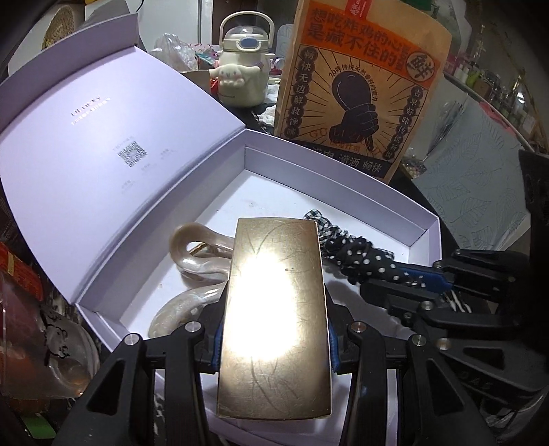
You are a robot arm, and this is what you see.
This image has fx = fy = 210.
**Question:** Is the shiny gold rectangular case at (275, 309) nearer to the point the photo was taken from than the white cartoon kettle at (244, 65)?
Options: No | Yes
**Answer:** Yes

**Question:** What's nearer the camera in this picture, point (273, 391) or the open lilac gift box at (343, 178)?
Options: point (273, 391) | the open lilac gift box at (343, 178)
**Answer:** point (273, 391)

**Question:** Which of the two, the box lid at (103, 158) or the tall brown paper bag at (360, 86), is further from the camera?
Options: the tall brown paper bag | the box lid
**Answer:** the tall brown paper bag

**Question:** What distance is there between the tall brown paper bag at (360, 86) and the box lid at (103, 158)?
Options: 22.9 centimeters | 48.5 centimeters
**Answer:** 22.9 centimeters

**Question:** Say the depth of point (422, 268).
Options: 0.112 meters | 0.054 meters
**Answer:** 0.112 meters

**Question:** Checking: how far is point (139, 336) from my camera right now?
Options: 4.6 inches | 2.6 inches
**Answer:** 2.6 inches

